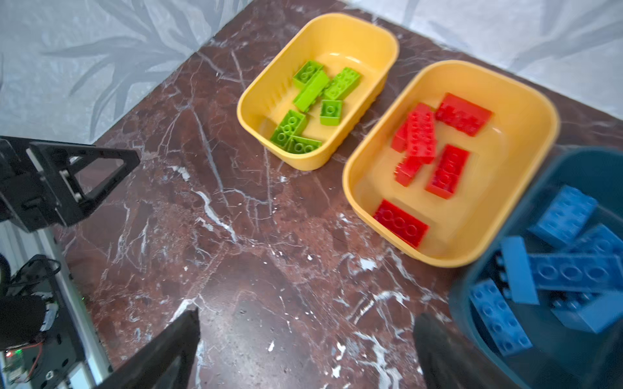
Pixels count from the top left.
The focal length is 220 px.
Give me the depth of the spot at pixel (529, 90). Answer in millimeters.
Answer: 263 mm
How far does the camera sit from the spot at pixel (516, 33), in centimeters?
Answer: 33.5 cm
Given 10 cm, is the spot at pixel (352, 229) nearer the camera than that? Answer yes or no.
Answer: no
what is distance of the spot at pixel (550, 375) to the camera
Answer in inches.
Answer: 9.0 in
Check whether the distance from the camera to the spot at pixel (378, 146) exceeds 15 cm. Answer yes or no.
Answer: yes
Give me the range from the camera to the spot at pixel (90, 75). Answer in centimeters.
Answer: 45.9 cm
